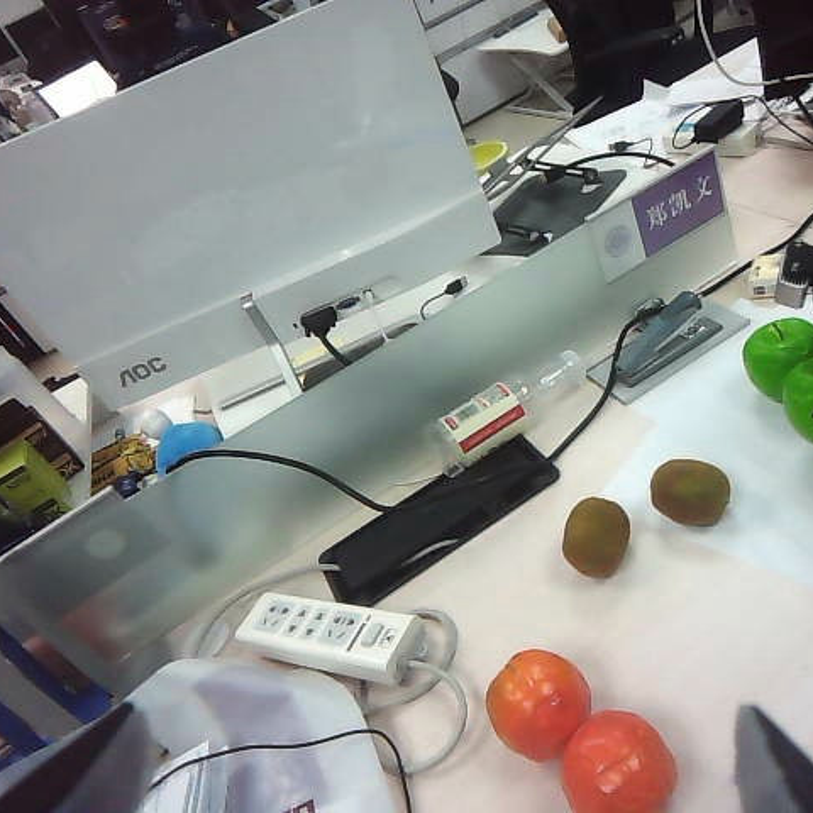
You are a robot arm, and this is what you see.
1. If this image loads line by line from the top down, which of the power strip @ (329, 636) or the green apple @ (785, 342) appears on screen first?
the green apple
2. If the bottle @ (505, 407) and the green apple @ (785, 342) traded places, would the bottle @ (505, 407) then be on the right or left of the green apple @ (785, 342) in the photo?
right
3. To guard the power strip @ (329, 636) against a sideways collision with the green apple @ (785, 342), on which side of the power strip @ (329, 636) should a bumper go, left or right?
right
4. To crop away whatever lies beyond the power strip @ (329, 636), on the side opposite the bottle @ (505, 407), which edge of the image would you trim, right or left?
left
